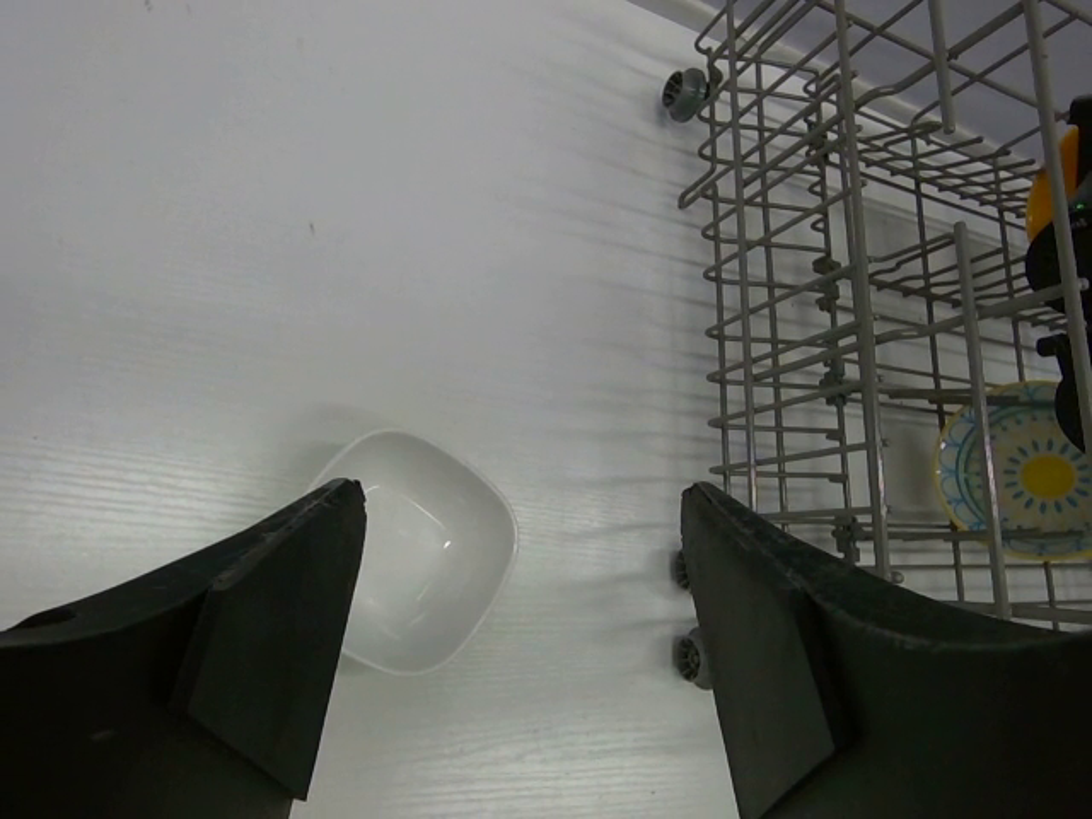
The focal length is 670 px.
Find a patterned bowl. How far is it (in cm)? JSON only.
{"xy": [1045, 476], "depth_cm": 47.1}
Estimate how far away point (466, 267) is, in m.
0.399
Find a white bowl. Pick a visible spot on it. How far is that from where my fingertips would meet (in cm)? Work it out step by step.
Where the fingertips would meet: pixel (524, 491), depth ≈ 14.9 cm
White bowl: pixel (441, 528), depth ≈ 35.7 cm
Forward = object depth - fingertip depth = 35.7 - 14.9 = 20.8 cm
Right of the fingertips ≈ -5.3 cm
Down from the fingertips ≈ 4.2 cm
Total distance = √(forward² + right² + down²) = √(20.8² + (-5.3)² + 4.2²) = 21.9 cm
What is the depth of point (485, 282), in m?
0.402
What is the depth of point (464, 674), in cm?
35.3
